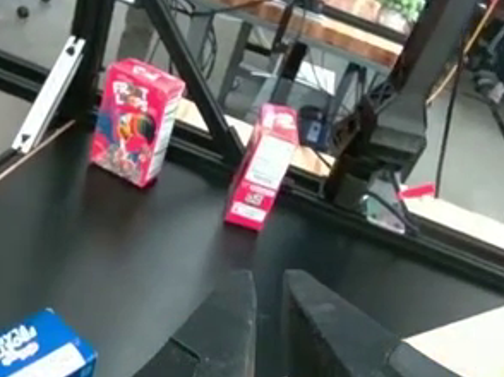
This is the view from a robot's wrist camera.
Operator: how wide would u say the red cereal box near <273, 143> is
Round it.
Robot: A grasp on the red cereal box near <273, 143> requires a jaw opening of about 2 in.
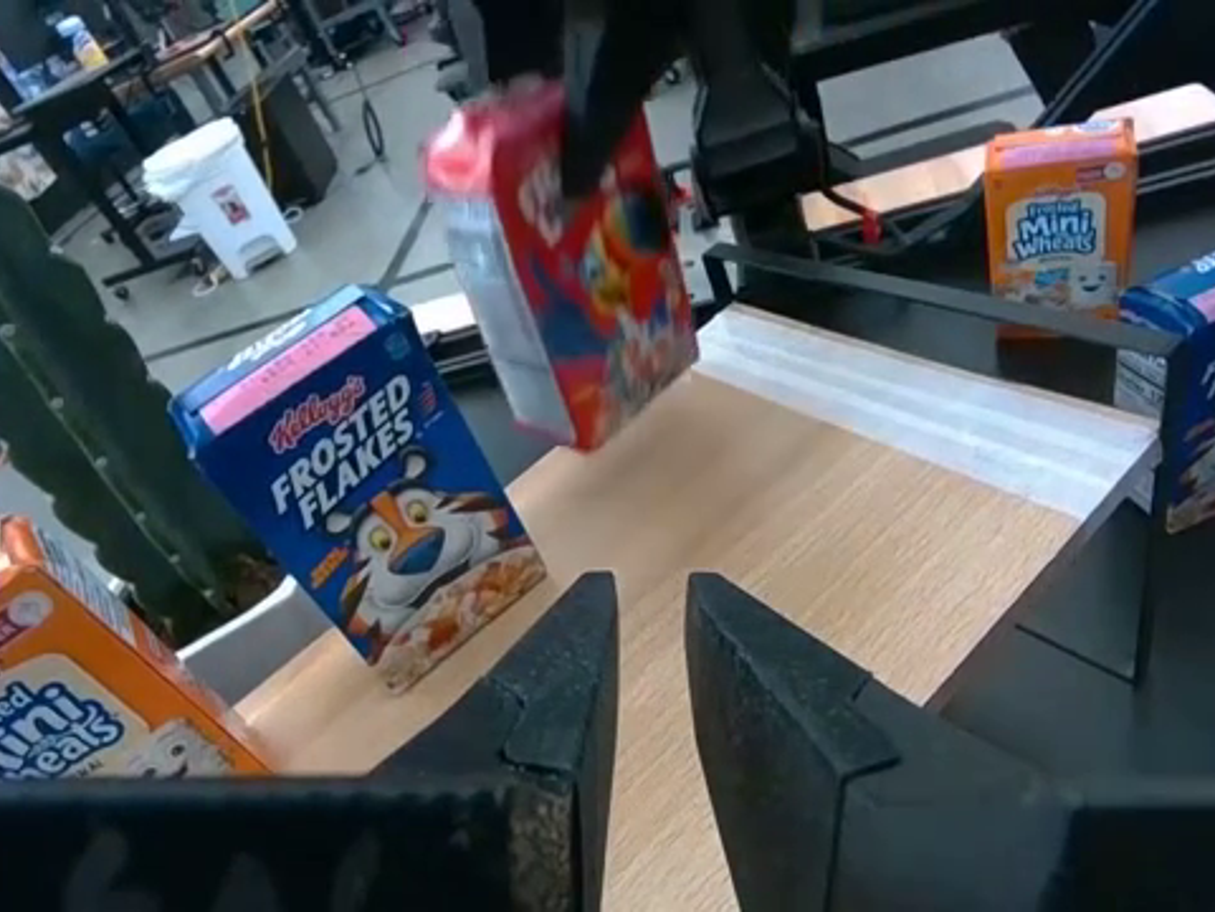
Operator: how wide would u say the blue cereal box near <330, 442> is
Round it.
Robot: A grasp on the blue cereal box near <330, 442> requires a jaw opening of about 3 in.
